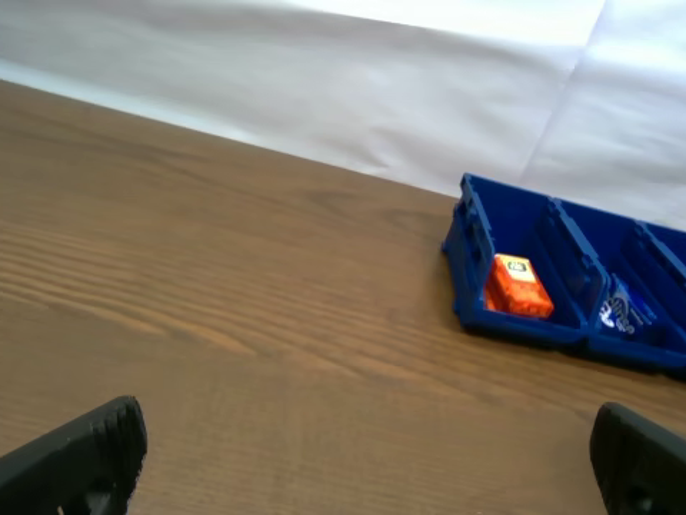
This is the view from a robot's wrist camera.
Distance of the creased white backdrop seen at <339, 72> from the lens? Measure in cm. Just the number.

54.9

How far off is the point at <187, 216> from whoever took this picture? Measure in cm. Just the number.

44.1

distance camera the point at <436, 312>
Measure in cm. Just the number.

40.6

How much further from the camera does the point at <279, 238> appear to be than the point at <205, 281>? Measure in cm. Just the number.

7.5

